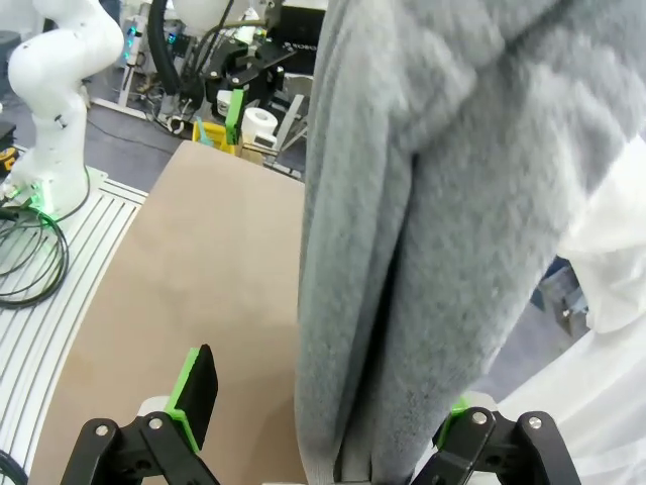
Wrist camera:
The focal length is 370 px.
Query: Need depth of the spot at (123, 304) from the camera.
Result: Estimated at 18.5 in.
Query: Report the depth value at the spot at (87, 326).
Result: Approximately 16.6 in.
Query: Between the spot at (548, 349) and the spot at (92, 259), how far is it?
Result: approx 124.4 in
Query: What's the depth to the spot at (91, 337)?
Result: 16.3 in, roughly.
Query: Along the viewing direction, how far away is the spot at (32, 231)?
Result: Close to 23.1 in.
Query: Am I right that the spot at (92, 259) is closer to the camera than the spot at (548, 349), or not?
Result: yes
Query: how far away is the spot at (221, 351) from the camera in this shot
Result: Maybe 19.8 in.
